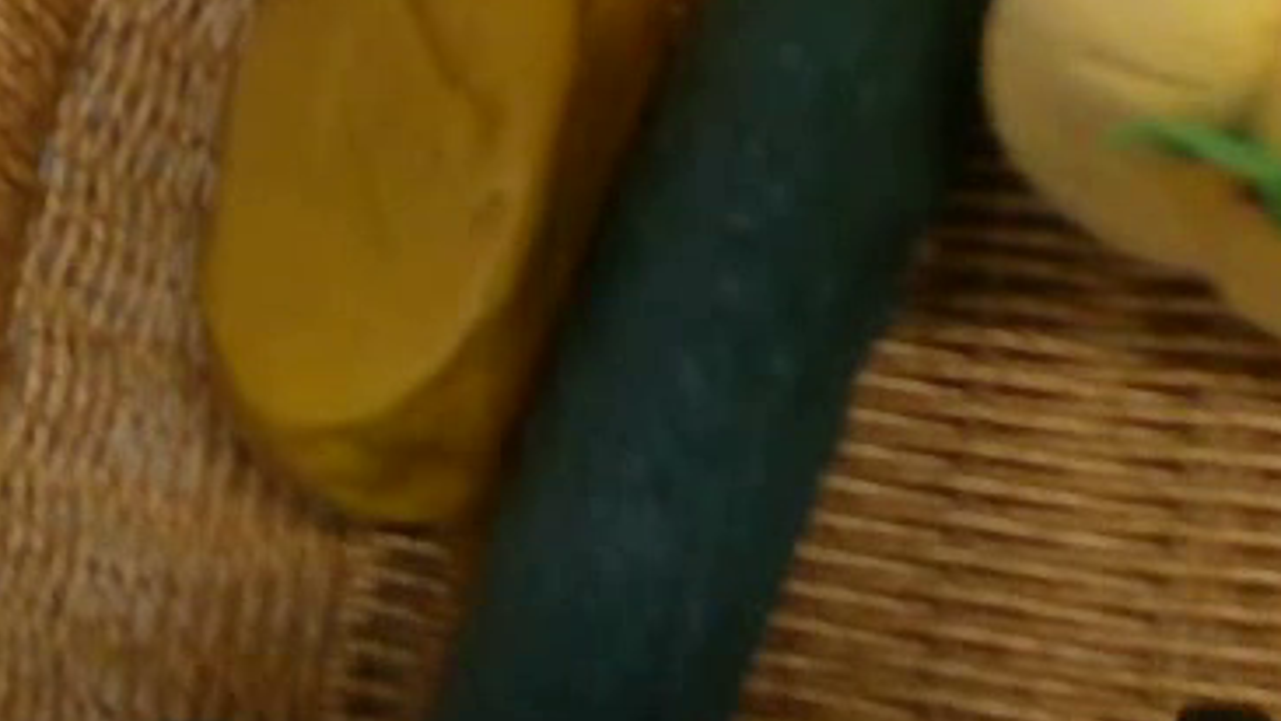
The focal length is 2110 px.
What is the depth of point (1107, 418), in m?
0.288
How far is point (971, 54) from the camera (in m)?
0.269
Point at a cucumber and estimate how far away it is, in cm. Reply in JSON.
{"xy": [778, 194], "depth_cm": 26.3}
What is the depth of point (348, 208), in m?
0.276
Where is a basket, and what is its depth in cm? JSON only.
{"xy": [1104, 509], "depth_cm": 28.7}
